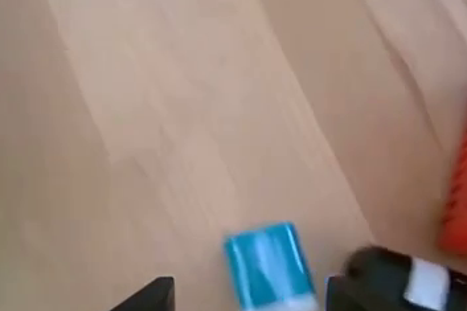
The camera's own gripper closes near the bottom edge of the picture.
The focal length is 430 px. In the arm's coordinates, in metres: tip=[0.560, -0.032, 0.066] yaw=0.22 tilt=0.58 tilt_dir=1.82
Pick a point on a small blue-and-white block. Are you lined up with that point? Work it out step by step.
Small blue-and-white block: at (269, 274)
Where the gripper would land: (248, 301)
Offset right in the image ≈ 0.007 m
Offset up in the image ≈ 0.010 m
Image right, in the arm's axes = (cos(yaw), sin(yaw)) = (cos(0.22), sin(0.22)) = (0.976, 0.218)
Image up, in the arm's axes = (-sin(yaw), cos(yaw)) = (-0.218, 0.976)
Move = offset right × image right + offset up × image up = 0.007 × (0.976, 0.218) + 0.010 × (-0.218, 0.976) = (0.005, 0.011) m
New position = tip + move = (0.560, -0.032) + (0.005, 0.011) = (0.565, -0.021) m
Length of the move = √(0.005² + 0.011²) = 0.012 m
Lined up (within 0.02 m)? 0.012 < 0.02, so yes
